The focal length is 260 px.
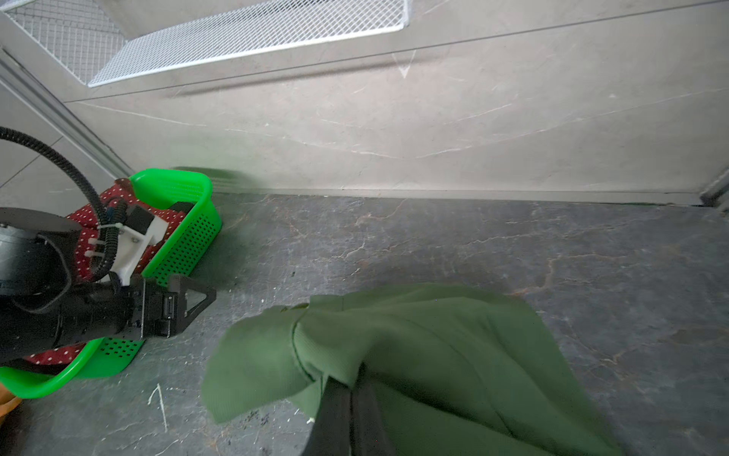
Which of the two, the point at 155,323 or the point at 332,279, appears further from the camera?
the point at 332,279

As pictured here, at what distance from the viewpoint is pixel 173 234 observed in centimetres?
41.9

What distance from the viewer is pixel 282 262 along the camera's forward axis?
0.459 metres

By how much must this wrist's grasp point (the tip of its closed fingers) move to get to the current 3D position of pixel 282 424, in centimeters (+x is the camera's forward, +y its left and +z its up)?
(22.6, 8.7, -18.0)

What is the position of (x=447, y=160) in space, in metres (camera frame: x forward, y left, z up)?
(0.438, -0.166, 0.109)

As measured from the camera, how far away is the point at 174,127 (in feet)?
1.725

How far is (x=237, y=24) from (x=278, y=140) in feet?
0.672

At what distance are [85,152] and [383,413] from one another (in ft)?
2.890

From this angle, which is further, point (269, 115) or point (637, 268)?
point (269, 115)

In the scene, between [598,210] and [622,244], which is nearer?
[622,244]

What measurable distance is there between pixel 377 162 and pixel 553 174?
0.288m

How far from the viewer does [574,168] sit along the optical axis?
398mm

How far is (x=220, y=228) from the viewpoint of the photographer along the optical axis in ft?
1.764

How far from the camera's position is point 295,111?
432mm

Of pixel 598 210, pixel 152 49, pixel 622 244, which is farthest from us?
pixel 598 210

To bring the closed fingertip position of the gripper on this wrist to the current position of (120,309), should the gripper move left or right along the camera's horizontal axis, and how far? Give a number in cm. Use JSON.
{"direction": "left", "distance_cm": 25.0}

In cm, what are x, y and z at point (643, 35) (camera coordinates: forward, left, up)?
(26.7, -30.7, 18.8)

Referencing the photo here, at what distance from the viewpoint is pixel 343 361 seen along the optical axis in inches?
3.23

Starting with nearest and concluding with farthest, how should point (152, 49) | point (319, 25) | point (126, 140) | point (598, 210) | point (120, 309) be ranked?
point (319, 25), point (120, 309), point (152, 49), point (598, 210), point (126, 140)

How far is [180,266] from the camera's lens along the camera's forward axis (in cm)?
45.8

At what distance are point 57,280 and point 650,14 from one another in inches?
23.90

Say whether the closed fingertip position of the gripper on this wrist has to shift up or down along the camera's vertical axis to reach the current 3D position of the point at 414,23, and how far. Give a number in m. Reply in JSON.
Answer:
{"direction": "up", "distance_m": 0.277}

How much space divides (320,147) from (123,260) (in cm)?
32.7

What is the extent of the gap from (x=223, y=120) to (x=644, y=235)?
688 mm

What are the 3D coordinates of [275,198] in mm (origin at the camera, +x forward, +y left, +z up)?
(556, 164, 60)

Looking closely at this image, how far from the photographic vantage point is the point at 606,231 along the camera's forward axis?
0.366 meters

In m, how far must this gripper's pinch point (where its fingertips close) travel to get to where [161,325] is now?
0.300
